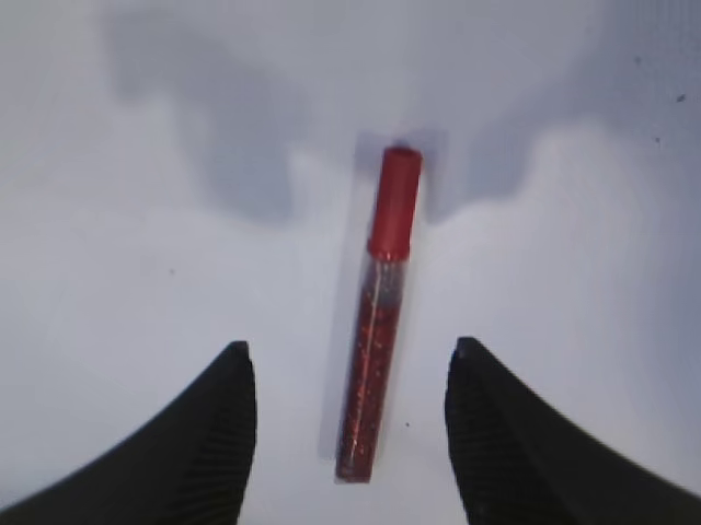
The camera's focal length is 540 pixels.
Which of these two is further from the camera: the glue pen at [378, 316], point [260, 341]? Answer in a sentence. Between the glue pen at [378, 316] and point [260, 341], the more distant from the lens is point [260, 341].
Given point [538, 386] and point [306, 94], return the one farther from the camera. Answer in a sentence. Of the pair point [538, 386] and point [306, 94], the one farther out is point [538, 386].
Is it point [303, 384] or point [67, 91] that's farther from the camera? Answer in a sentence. Of the pair point [303, 384] and point [67, 91], the one farther out is point [303, 384].
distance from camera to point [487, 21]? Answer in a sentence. The depth of point [487, 21] is 148mm.
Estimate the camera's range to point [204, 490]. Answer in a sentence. Point [204, 490] sits 81mm from the camera.
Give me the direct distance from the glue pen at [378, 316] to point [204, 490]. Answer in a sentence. Point [204, 490] lies at a distance from the glue pen at [378, 316] of about 99mm.
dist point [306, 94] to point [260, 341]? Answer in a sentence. The distance of point [306, 94] from point [260, 341] is about 94mm.
